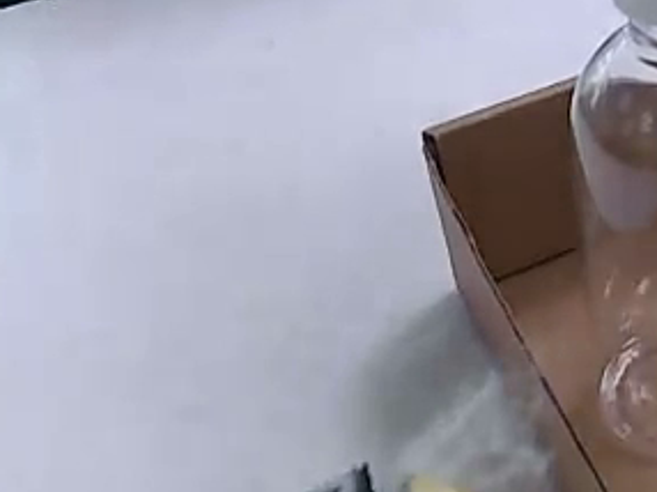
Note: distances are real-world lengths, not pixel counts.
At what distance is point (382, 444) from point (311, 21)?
0.179 m

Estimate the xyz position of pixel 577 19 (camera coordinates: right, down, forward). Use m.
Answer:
(0.079, -0.072, 0.327)

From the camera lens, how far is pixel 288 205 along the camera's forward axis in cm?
30.0

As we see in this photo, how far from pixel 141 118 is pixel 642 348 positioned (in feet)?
0.634

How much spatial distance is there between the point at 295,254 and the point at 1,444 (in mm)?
87

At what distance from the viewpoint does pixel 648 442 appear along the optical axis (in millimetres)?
214

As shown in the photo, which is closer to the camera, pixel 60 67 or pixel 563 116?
pixel 563 116

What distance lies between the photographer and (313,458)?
0.777ft

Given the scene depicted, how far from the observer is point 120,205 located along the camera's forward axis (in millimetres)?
319

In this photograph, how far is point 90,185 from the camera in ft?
1.083

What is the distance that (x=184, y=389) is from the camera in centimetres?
26.2

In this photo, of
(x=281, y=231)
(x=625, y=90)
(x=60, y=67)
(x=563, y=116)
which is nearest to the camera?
(x=625, y=90)

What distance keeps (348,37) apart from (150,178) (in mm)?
82

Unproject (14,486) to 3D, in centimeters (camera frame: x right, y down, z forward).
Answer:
(-7.4, 5.7, 25.6)

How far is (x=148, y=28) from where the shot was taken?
386mm

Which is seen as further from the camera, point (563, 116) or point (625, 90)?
point (563, 116)

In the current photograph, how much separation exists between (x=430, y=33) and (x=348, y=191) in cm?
7.4

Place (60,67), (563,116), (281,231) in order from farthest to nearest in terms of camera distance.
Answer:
(60,67), (281,231), (563,116)

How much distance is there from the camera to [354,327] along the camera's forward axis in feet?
0.857

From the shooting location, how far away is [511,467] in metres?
0.220

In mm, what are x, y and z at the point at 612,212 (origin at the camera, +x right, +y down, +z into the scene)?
(51, -6, 182)
